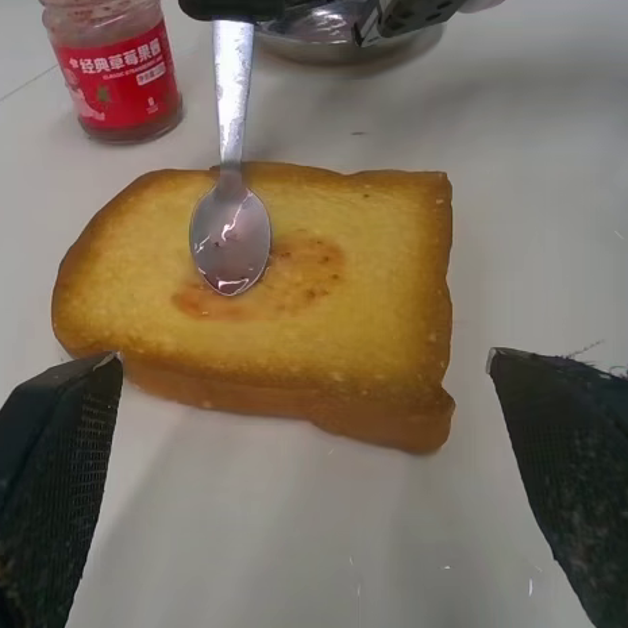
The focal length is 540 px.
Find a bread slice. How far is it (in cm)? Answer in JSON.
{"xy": [336, 343], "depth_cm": 15.4}
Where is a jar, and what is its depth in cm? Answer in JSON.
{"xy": [108, 37], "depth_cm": 24.7}
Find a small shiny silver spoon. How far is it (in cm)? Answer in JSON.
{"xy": [231, 230], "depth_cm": 17.7}
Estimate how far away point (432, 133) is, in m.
0.27
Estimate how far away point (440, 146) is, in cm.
26.3
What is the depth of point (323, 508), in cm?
15.5
